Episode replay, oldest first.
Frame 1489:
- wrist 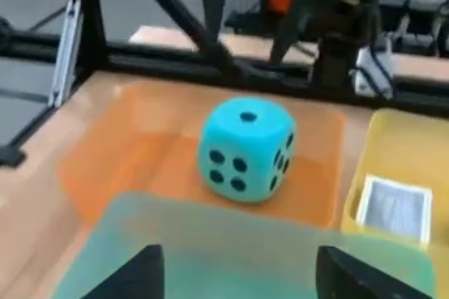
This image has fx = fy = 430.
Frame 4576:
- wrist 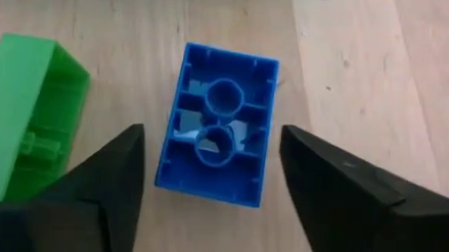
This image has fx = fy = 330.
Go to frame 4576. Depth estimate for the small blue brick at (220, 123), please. The depth is 10 cm.
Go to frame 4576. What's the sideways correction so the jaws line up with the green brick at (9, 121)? Maybe 6 cm left.
